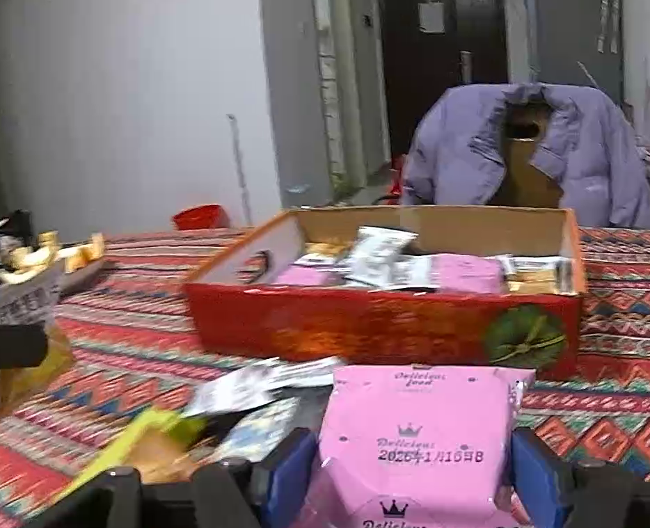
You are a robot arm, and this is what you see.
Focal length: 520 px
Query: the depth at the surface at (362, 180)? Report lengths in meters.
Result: 4.478 meters.
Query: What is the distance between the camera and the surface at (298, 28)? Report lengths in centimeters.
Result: 317.5 centimeters.
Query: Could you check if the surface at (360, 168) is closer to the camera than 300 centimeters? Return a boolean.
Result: False
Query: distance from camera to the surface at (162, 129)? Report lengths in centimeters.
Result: 317.9 centimeters.
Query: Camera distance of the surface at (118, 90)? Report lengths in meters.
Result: 3.190 meters.
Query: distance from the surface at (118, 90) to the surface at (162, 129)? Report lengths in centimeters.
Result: 46.7 centimeters.
